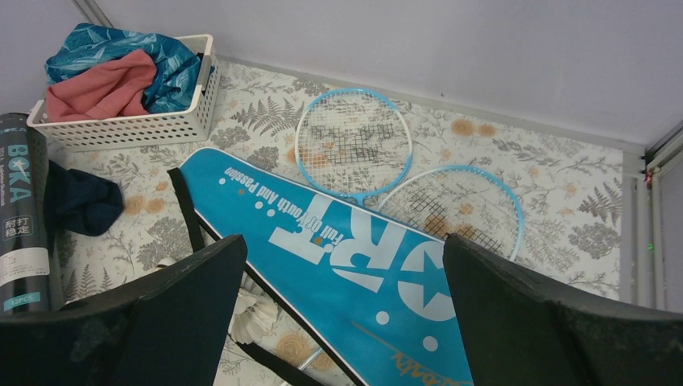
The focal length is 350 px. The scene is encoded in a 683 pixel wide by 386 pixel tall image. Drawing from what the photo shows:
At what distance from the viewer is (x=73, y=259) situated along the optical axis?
1.759 ft

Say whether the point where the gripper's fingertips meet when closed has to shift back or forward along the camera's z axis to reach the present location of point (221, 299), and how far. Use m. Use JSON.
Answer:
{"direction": "back", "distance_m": 0.027}

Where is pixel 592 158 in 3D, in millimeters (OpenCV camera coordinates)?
(398, -63, 555)

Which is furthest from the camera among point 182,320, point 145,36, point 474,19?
point 145,36

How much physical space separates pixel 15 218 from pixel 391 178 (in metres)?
0.549

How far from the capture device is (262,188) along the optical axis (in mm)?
536

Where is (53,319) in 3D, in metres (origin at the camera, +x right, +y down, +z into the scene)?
(-0.047, 0.020, 0.056)

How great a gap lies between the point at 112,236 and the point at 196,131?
21.9 centimetres

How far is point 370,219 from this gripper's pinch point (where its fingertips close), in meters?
0.350

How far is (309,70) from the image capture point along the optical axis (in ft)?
2.320

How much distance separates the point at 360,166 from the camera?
0.582 m

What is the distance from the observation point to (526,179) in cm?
54.4

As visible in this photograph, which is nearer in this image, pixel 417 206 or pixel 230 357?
pixel 230 357

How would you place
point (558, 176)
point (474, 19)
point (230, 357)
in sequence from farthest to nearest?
point (558, 176), point (474, 19), point (230, 357)

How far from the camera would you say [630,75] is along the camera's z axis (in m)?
0.485

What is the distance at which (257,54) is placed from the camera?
72.8cm

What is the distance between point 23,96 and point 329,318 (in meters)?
0.813

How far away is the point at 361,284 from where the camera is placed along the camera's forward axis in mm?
453

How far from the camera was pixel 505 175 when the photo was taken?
552 millimetres

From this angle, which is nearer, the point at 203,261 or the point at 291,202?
the point at 203,261

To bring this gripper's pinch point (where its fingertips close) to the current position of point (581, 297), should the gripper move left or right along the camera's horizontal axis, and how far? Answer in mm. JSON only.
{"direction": "right", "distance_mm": 55}

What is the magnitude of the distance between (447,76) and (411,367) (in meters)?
0.465

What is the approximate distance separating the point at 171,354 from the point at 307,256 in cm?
39.6

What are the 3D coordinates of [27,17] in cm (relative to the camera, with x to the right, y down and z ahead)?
(-65.1, -37.0, 71.1)

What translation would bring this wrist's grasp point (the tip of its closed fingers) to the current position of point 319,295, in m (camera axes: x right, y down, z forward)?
(-0.032, 0.108, 0.296)

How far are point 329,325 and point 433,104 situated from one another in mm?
434

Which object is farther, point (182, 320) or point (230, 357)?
point (230, 357)
